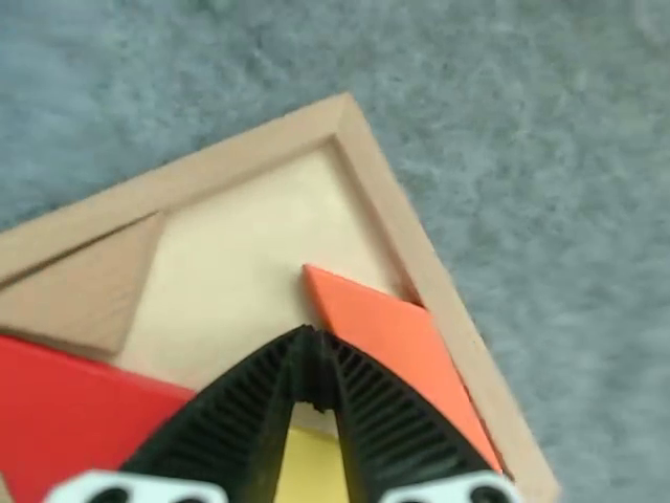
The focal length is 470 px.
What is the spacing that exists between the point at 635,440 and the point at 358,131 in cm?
12.1

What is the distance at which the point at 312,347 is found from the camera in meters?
0.113

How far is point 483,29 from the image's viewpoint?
14.9cm

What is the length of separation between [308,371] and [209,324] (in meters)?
0.029

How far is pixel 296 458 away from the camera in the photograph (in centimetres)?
11.2

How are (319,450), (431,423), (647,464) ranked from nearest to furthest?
(431,423), (319,450), (647,464)

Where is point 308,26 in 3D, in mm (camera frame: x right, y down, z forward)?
(-11, -66, 139)

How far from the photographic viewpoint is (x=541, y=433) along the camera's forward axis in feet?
0.438

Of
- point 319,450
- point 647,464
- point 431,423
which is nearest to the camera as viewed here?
point 431,423

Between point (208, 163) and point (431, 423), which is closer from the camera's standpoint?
point (431, 423)

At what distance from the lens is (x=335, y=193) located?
0.433ft

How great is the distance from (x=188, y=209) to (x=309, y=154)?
36mm

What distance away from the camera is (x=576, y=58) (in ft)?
0.504

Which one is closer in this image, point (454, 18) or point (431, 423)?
point (431, 423)

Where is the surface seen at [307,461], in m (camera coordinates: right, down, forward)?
(-0.009, 0.050, 0.112)

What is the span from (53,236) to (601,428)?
0.156 metres

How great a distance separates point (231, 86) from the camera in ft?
0.434

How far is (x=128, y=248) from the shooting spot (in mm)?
119

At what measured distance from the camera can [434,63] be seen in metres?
0.144

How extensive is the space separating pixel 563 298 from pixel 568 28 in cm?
8.8

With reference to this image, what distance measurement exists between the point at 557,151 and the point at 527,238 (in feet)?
0.099

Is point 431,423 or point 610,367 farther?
point 610,367

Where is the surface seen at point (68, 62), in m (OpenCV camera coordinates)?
(-0.074, -0.050, 0.125)
